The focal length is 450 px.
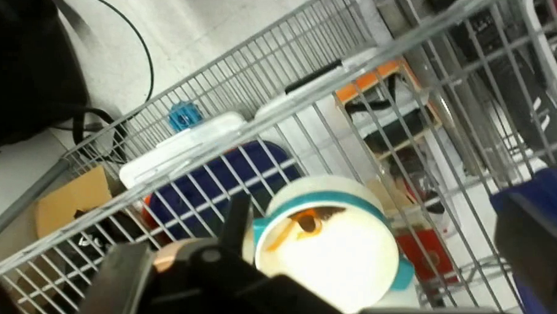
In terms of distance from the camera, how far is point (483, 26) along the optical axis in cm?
79.1

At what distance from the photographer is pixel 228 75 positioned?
1081 mm

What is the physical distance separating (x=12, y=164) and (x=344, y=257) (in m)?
0.93

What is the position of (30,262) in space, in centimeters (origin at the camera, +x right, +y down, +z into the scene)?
(-27.4, 11.7, 50.9)

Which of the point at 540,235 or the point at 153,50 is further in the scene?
the point at 153,50

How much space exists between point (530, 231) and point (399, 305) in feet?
0.98

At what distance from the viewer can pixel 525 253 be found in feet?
0.45

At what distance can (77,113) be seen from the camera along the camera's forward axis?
1117 millimetres

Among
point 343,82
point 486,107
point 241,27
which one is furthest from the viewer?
point 241,27

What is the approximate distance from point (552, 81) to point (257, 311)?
87.7cm

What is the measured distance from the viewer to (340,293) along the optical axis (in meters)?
0.43

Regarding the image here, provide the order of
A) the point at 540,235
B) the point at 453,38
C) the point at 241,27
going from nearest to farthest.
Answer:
the point at 540,235, the point at 453,38, the point at 241,27

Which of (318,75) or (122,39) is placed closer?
(318,75)

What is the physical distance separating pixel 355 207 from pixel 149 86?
3.048 ft

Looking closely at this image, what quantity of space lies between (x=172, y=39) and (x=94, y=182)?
401 millimetres

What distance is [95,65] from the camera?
1.18 metres

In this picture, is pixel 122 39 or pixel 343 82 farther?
pixel 122 39

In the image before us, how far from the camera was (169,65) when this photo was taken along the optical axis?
1158mm

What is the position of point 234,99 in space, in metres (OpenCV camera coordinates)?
(-0.107, -0.139, 1.102)

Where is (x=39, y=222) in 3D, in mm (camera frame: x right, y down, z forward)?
(-521, 142, 1004)

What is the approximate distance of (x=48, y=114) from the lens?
3.395ft

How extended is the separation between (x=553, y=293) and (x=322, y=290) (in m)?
0.33

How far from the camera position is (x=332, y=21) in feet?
3.23
